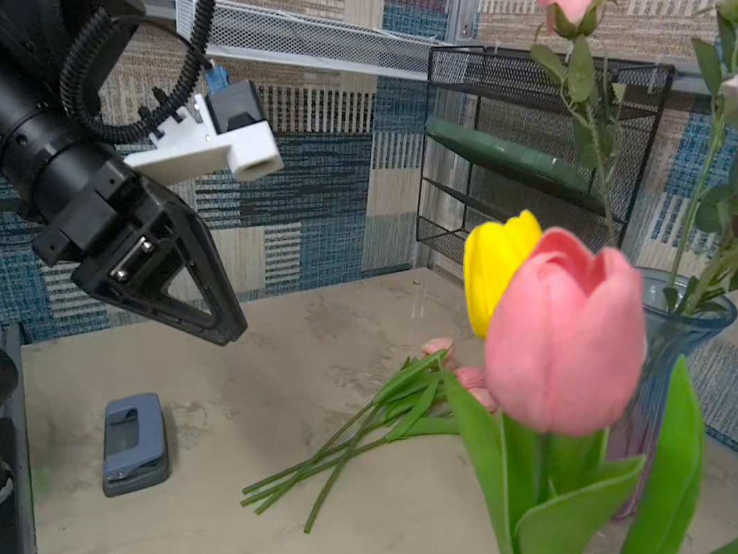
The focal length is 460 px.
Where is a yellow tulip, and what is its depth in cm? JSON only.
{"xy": [500, 244], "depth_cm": 16.3}
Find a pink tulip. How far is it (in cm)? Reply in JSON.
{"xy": [564, 348], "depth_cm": 10.5}
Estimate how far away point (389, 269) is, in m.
1.012
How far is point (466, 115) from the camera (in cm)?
79.3
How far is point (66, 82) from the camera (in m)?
0.258
